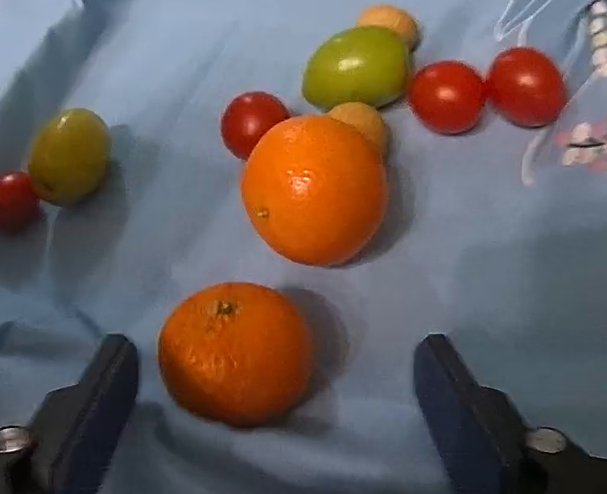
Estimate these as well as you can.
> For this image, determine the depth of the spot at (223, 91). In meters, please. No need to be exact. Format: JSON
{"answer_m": 0.22}
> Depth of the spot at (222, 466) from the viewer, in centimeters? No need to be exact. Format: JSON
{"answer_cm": 12}
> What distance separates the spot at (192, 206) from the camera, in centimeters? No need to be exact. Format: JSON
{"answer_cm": 19}
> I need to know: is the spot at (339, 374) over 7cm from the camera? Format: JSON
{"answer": true}
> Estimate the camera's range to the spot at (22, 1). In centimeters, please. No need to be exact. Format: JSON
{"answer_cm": 30}
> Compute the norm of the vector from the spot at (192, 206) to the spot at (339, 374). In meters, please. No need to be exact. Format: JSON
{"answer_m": 0.09}
